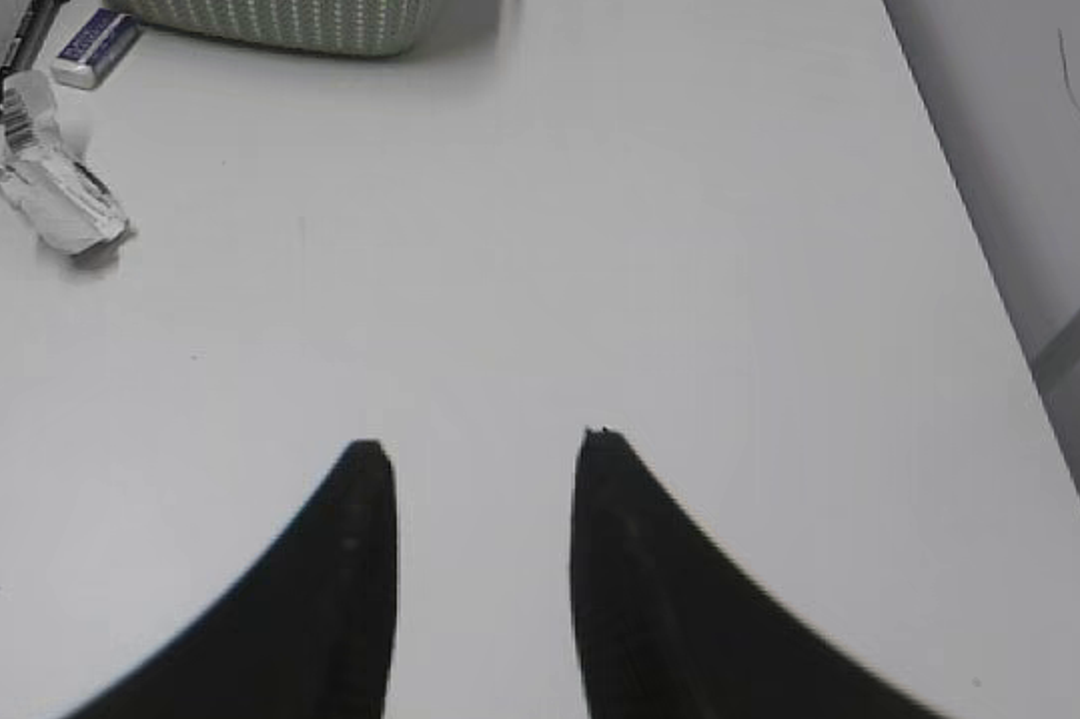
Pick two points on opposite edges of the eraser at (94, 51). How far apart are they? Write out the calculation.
Physical size ≈ 4.9 cm
Edges: (66, 86), (125, 15)
Size in the image = √((125 - 66)² + (86 - 15)²) = 92 px
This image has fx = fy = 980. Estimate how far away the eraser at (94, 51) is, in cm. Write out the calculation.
Distance from the camera = focal length · physical size / size in the image = 980 · 4.9 / 92 = 52.2 cm
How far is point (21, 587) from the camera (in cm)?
33.2
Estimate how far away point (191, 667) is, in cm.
7.2
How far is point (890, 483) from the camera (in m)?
0.388
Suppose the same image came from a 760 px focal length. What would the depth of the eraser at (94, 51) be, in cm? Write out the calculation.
Distance from the camera = focal length · physical size / size in the image = 760 · 4.9 / 92 = 40.5 cm
